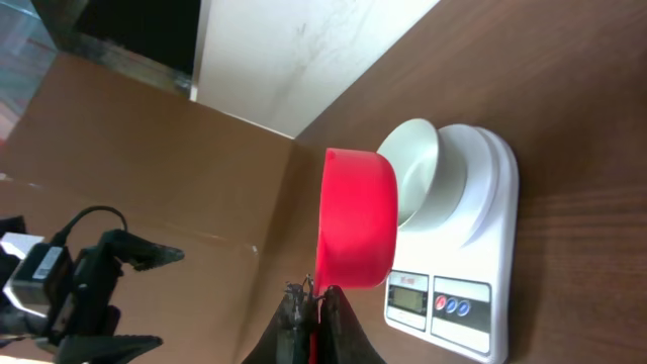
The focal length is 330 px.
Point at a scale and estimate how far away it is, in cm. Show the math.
Location: (448, 283)
Edge pixels: (436, 344), (451, 126)
Size in the image = sqrt((451 - 436)**2 + (344 - 126)**2) = 219 px
True size ~ 21.7 cm
Depth = focal length * true size / size in the image = 330 * 21.7 / 219 = 32.7 cm
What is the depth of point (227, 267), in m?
1.019
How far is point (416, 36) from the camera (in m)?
0.585
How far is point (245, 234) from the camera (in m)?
1.062
